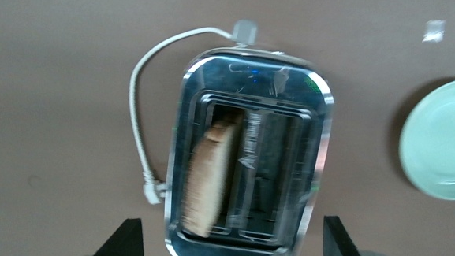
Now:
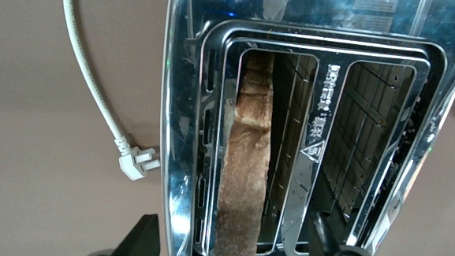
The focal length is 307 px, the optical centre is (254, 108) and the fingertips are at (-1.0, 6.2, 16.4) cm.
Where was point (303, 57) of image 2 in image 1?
[245, 111]
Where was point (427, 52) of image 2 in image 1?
[303, 110]
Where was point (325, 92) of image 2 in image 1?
[254, 128]
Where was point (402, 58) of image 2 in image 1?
[291, 113]
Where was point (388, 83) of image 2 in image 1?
[291, 128]
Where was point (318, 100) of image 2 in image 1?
[250, 132]
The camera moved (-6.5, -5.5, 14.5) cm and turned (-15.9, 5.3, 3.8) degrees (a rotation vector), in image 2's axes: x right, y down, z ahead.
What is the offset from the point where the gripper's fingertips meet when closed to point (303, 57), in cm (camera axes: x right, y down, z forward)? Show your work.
In image 1: (245, 111)
Lens distortion: small
Without the rotation = (245, 111) rotated by (15.9, -5.3, -3.8) degrees = (213, 25)
Disparity in x = 213 - 303 = -90 px
Pixels from centre = 213 - 254 = -41 px
Depth = (focal length × move right - pixels from centre × move ahead) / disparity = (307 × (-6.5) - (-41) × 14.5) / (-90) = (-1995.5 - (-594.5)) / (-90) = -1401 / (-90) = 15.6 cm
Right of the camera = (x - centre x) × depth / focal length = (303 - 254) × 15.6 / 307 = 2.5 cm
Down from the camera = (y - centre y) × depth / focal length = (57 - 108) × 15.6 / 307 = -2.6 cm
From the fingertips = (right, down, depth) - fingertips = (2.5, -2.6, 15.6) - (-1.0, 6.2, 16.4) = (3.5, -8.8, -0.8) cm
Between the fingers? no
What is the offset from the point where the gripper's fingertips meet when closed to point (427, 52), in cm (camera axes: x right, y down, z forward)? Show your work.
In image 1: (303, 110)
Lens distortion: small
Without the rotation = (303, 110) rotated by (15.9, -5.3, -3.8) degrees = (273, 21)
Disparity in x = 273 - 427 = -154 px
Pixels from centre = 273 - 254 = 19 px
Depth = (focal length × move right - pixels from centre × move ahead) / disparity = (307 × (-6.5) - 19 × 14.5) / (-154) = (-1995.5 - 275.5) / (-154) = -2271 / (-154) = 14.7 cm
Right of the camera ≈ 8.4 cm
Down from the camera ≈ -2.8 cm
From the fingertips = (right, down, depth) - fingertips = (8.4, -2.8, 14.7) - (-1.0, 6.2, 16.4) = (9.4, -9.0, -1.7) cm
Between the fingers? no
